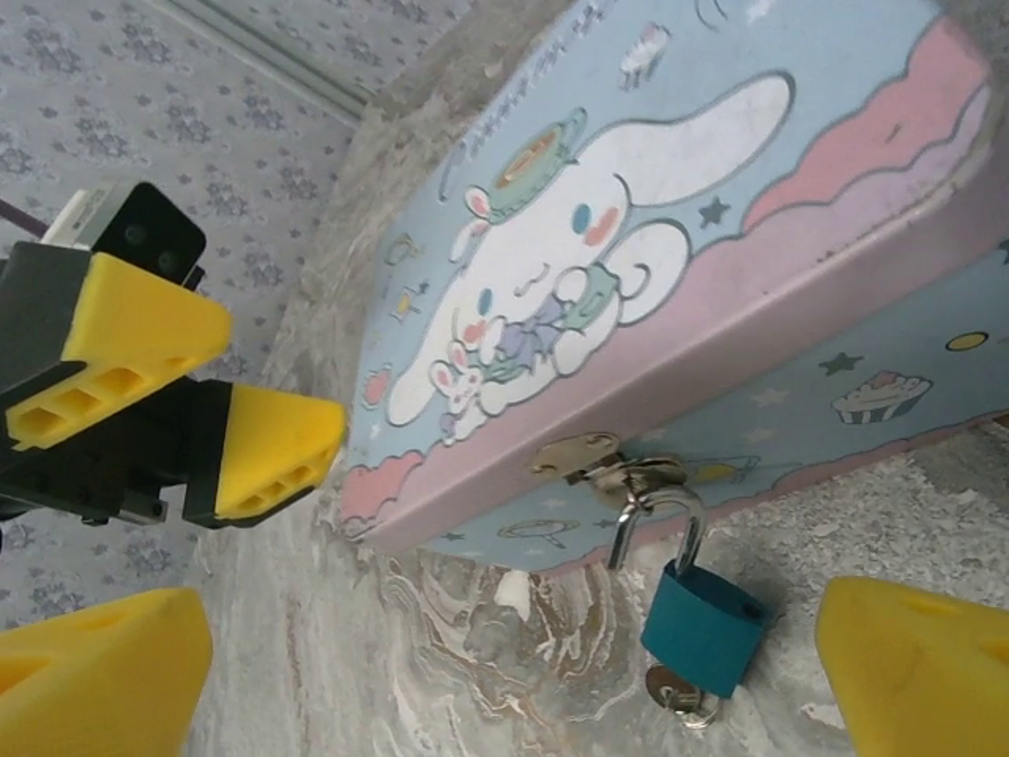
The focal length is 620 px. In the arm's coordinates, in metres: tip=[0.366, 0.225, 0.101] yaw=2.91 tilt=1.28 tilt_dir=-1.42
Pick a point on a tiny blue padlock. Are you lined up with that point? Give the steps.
Tiny blue padlock: pixel (705, 626)
Spot straight below the gripper: (808, 681)
Error right in the image ~ -0.010 m
Error up in the image ~ 0.010 m
Image right, in the arm's axes = (cos(yaw), sin(yaw)) = (cos(2.91), sin(2.91)) = (-0.973, 0.230)
Image up, in the arm's axes = (-sin(yaw), cos(yaw)) = (-0.230, -0.973)
Move = error right * image right + error up * image up = -0.010 * (-0.973, 0.230) + 0.010 * (-0.230, -0.973) = (0.007, -0.012) m
New position = tip + move = (0.366, 0.225) + (0.007, -0.012) = (0.373, 0.213) m
Distance to move = sqrt(0.007**2 + (-0.012)**2) = 0.014 m
Lined up (within 0.02 m)? 0.014 < 0.02, so yes
